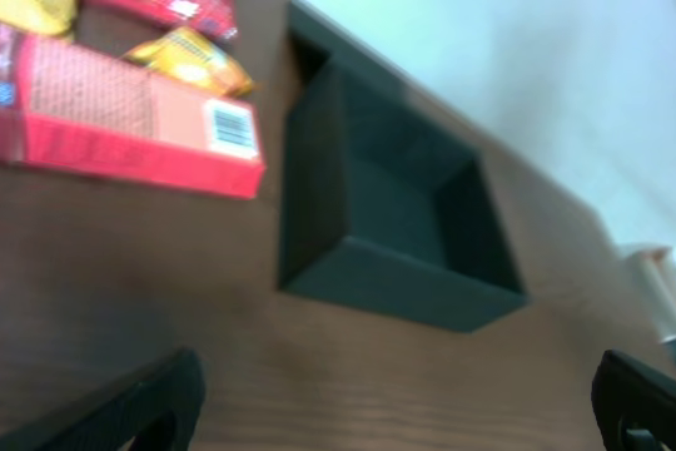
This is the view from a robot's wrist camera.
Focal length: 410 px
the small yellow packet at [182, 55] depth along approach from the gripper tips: 243 millimetres
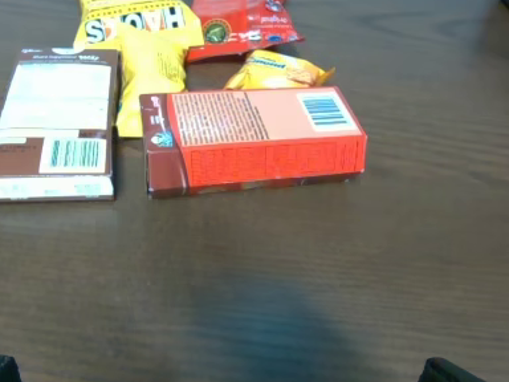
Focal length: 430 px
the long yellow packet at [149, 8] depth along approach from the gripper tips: 358 millimetres
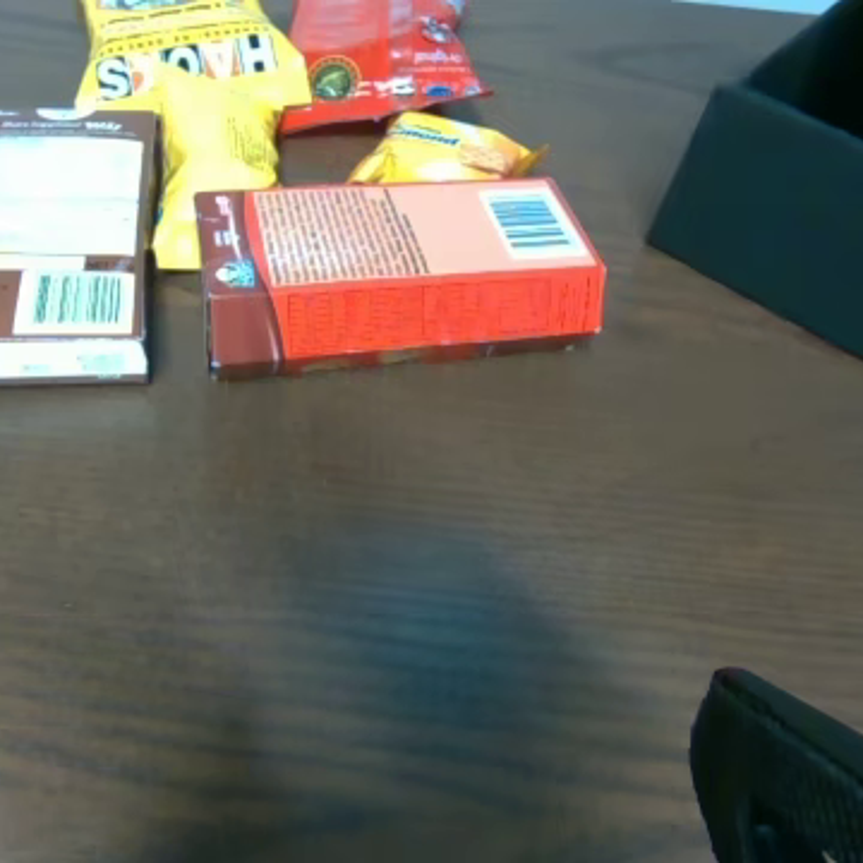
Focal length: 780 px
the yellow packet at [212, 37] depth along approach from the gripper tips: 358 millimetres
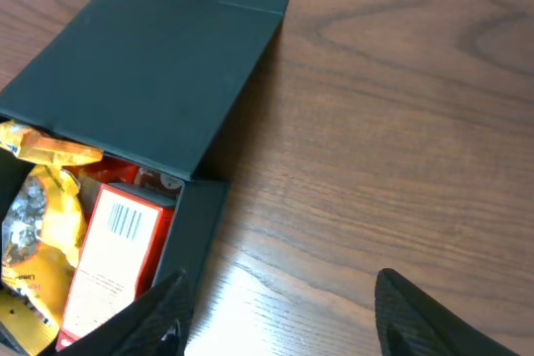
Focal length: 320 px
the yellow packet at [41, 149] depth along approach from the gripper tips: 168 millimetres
